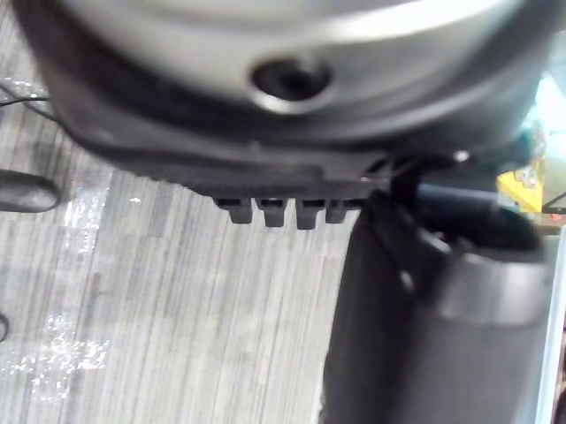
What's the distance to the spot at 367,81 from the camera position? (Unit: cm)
3.8
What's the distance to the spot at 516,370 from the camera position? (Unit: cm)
4.2
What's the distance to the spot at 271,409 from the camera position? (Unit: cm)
91.1
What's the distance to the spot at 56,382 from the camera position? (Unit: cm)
54.3
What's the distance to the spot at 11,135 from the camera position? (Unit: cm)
46.4
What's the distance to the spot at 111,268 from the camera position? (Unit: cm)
57.8
